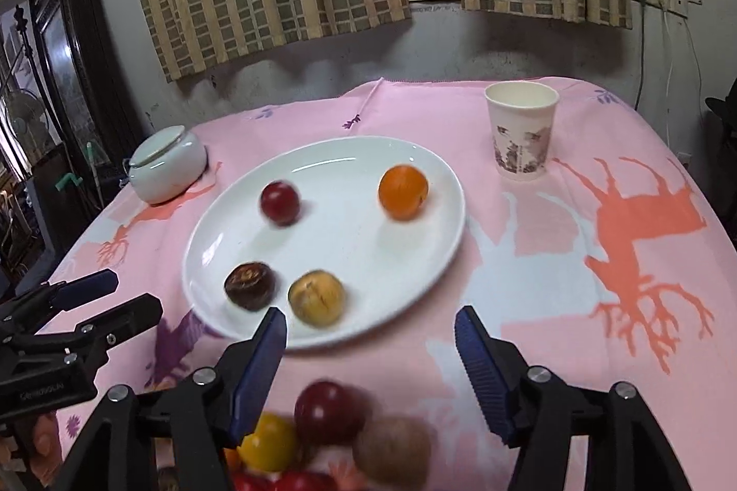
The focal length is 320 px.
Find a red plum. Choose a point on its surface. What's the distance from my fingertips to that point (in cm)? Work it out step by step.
Where the fingertips would meet: at (375, 319), depth ≈ 12.9 cm
Red plum: at (280, 203), depth ≈ 28.8 cm
Ahead = object depth − fingertip depth = 28.8 − 12.9 = 15.9 cm
Right of the fingertips ≈ -8.7 cm
Down from the fingertips ≈ -6.2 cm
Distance = √(ahead² + right² + down²) = √(15.9² + (-8.7)² + (-6.2)²) = 19.2 cm
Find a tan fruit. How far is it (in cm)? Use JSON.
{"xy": [316, 297], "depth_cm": 19.8}
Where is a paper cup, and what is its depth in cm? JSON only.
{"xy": [521, 130], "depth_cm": 24.8}
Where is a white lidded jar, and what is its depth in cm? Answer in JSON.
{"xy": [169, 169], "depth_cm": 39.3}
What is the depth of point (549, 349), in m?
0.166
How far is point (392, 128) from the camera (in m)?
0.397
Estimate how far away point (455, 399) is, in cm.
16.4
